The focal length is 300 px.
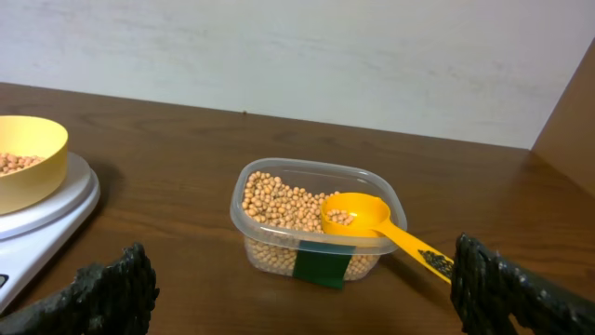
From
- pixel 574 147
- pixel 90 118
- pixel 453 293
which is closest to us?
pixel 453 293

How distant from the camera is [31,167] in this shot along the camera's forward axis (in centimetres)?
24.4

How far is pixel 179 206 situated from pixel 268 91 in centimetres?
31.1

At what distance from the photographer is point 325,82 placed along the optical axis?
1.885 ft

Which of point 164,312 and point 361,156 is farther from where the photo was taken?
point 361,156

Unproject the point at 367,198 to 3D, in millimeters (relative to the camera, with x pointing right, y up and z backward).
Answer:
(74, -33, -307)

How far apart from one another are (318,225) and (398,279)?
0.104 m

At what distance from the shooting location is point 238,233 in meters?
0.328

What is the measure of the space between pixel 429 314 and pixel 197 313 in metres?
0.205

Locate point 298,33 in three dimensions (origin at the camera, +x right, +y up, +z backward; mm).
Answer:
(8, 232, -530)

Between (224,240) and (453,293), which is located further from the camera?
(224,240)

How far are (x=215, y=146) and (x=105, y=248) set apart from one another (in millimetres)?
227

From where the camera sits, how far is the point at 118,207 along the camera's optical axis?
33.7cm

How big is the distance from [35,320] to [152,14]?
22.34 inches

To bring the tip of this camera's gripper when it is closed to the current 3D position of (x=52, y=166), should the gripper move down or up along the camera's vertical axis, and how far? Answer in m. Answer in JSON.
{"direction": "up", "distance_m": 0.035}

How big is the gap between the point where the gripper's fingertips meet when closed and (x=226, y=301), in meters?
0.192

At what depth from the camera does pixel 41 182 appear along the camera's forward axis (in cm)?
25.9

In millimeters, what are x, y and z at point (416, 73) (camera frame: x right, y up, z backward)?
(231, 174, -568)

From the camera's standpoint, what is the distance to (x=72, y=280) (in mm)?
255

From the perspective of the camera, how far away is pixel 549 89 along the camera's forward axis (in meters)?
0.584

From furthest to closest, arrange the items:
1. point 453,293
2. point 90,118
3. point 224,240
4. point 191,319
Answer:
point 90,118, point 224,240, point 191,319, point 453,293

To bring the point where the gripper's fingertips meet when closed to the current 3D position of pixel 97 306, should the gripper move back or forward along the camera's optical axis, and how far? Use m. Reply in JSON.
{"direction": "back", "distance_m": 0.022}

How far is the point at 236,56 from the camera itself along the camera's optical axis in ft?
1.800

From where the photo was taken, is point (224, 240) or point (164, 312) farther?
point (224, 240)

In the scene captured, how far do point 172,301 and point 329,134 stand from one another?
0.405 m

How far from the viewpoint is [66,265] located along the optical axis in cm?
26.6

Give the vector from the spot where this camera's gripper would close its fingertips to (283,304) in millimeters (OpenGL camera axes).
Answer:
(-10, -87, -169)
